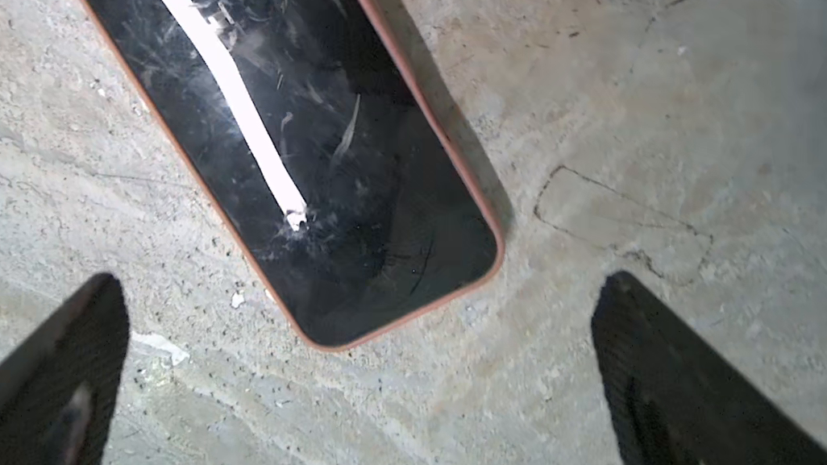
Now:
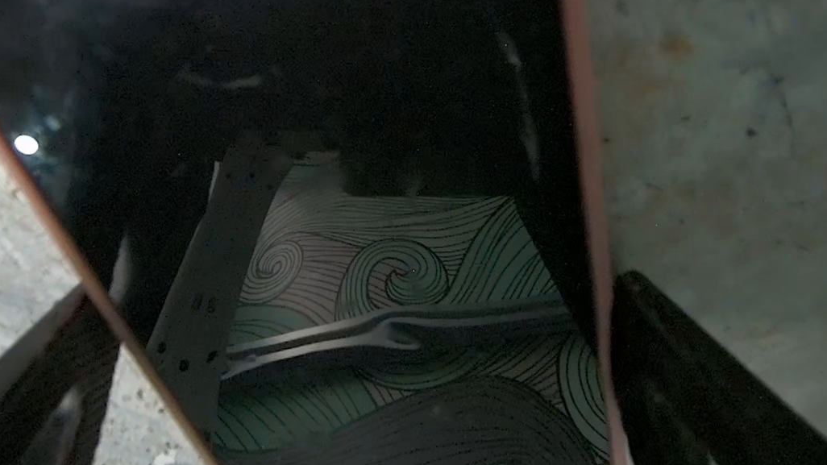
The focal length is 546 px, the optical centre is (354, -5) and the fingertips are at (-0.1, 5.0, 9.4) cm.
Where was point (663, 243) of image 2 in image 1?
[461, 63]
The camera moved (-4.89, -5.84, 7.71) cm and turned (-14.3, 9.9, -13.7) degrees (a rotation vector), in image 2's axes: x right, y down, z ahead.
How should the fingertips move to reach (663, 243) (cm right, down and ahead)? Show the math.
Same point in image 1: (461, 63)
Lens distortion: small
Without the rotation = (461, 63) rotated by (14.3, -9.9, 13.7) degrees = (363, -61)
Parallax in y = -61 - 243 = -304 px
Pixels from centre = -61 - (-5) = -56 px
Depth = (focal length · move down - pixels from centre · move ahead) / parallax = (546 · (-5.84) - (-56) · 7.71) / (-304) = (-3188.64 - (-431.76)) / (-304) = -2756.88 / (-304) = 9.1 cm
Right of the camera ≈ 5.1 cm
Down from the camera ≈ 3.9 cm
Offset = (right, down, depth) - fingertips = (5.1, 3.9, 9.1) - (-0.1, 5.0, 9.4) = (5.2, -1.1, -0.3) cm
Between the fingers? no
